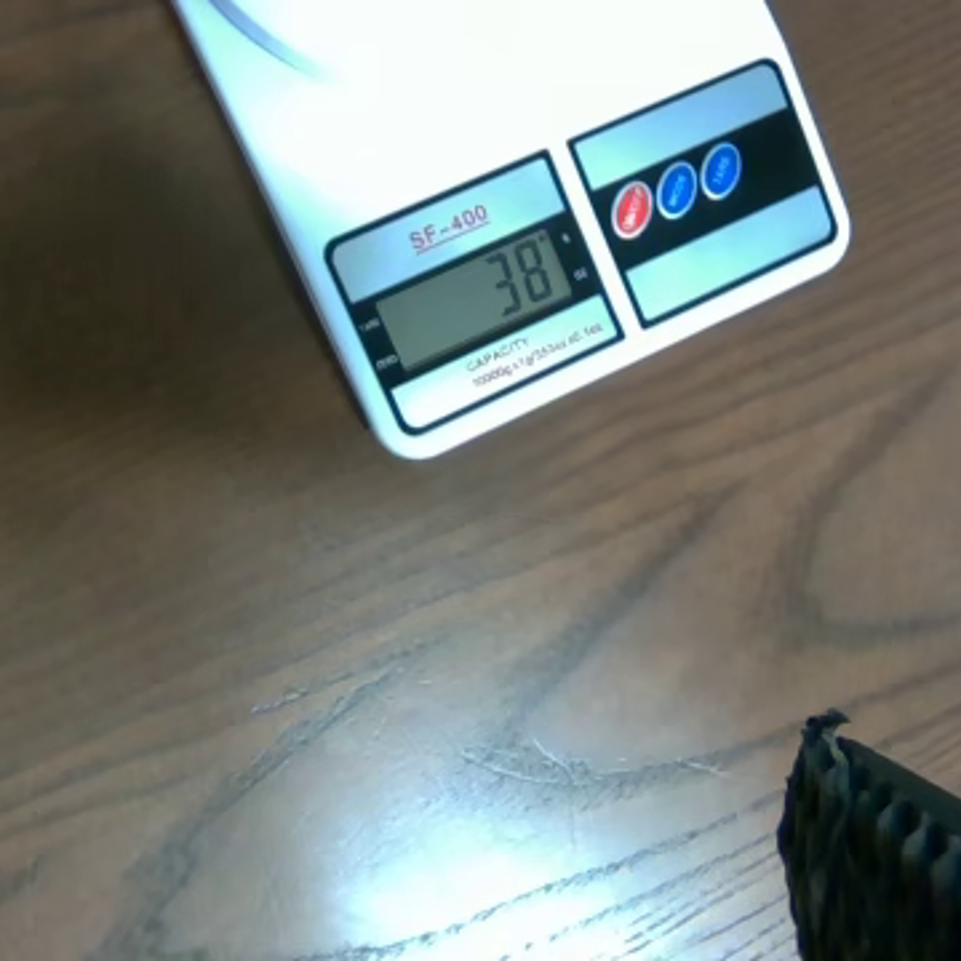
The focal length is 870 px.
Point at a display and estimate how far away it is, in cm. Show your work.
Location: (505, 284)
Edges: (391, 336), (559, 261)
Apparent size = √((559 − 391)² + (336 − 261)²) = 184 px
True size ≈ 5.1 cm
Distance = focal length × true size ÷ apparent size = 870 × 5.1 ÷ 184 = 24.1 cm
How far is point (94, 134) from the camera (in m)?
0.24
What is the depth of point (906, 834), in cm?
7.8
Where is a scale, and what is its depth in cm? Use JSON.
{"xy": [543, 164], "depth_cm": 23.3}
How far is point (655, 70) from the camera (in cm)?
23.7
